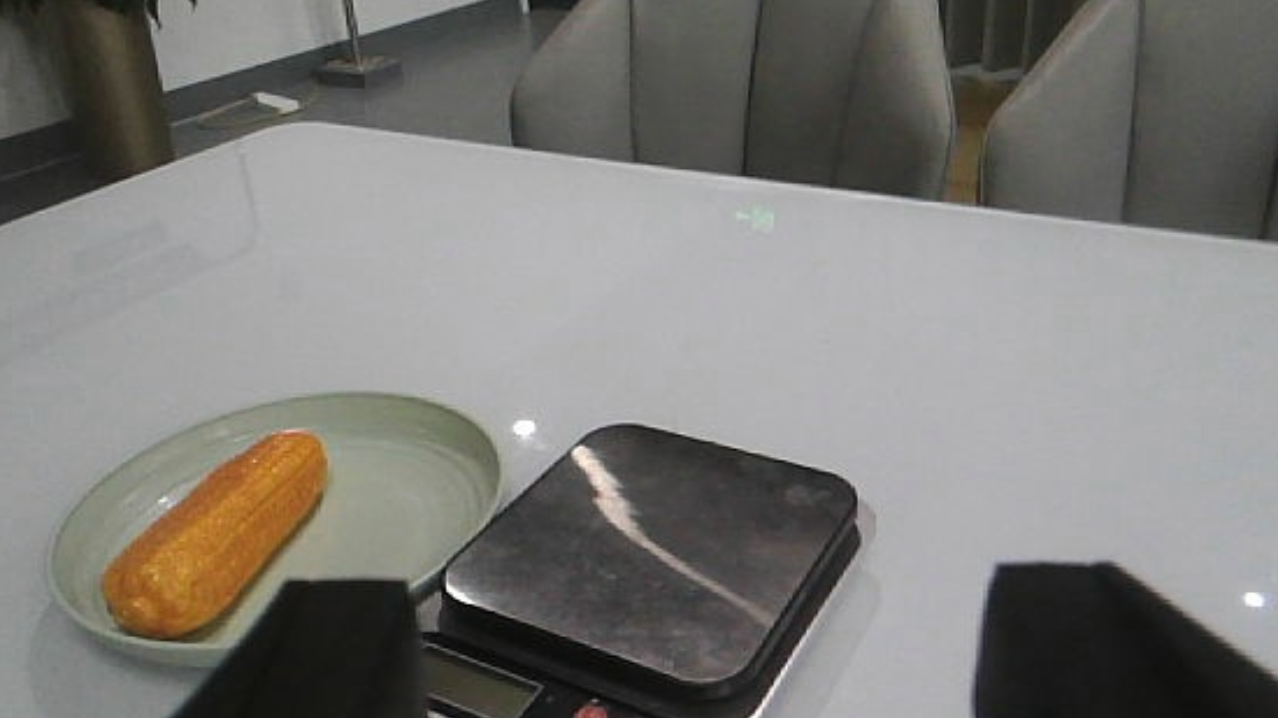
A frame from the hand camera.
If the robot was trying to centre the corn, did its aim overshoot to the left?

No

If one sentence says the corn is not left of centre and another says the corn is not right of centre, which sentence is correct, the first or the second?

The second

